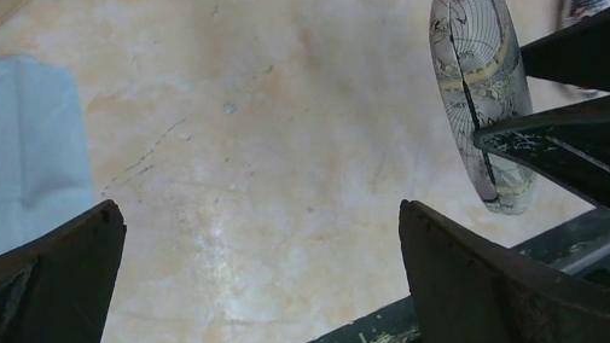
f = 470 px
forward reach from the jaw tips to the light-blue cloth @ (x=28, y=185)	6.3 cm
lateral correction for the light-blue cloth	left
